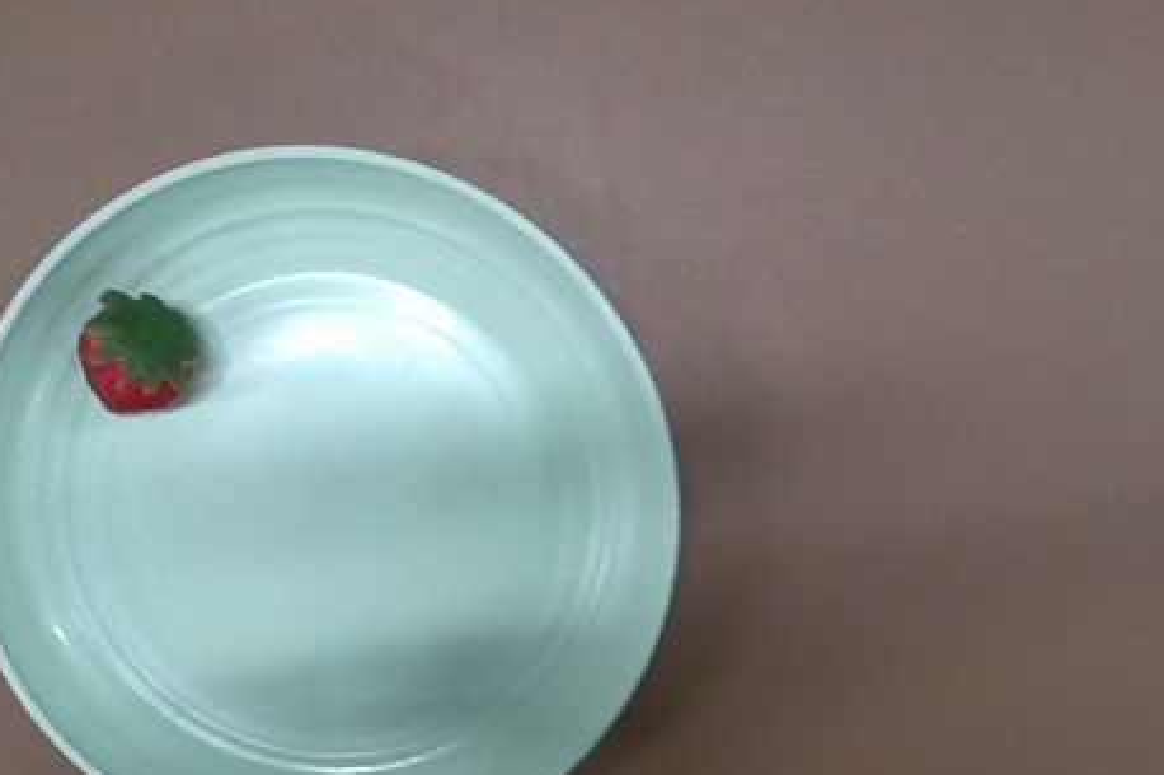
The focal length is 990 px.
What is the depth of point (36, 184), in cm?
28.4
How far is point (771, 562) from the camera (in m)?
0.29
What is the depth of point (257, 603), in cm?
29.1
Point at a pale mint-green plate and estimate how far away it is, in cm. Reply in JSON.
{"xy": [334, 603], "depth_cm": 29.0}
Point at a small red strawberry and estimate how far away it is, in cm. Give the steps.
Location: (135, 346)
Edge pixels: (84, 324), (187, 385)
Apparent span = sqrt((187 - 84)**2 + (385 - 324)**2) = 120 px
Physical span ~ 3.0 cm
Depth = focal length * physical span / apparent span = 990 * 3.0 / 120 = 24.8 cm
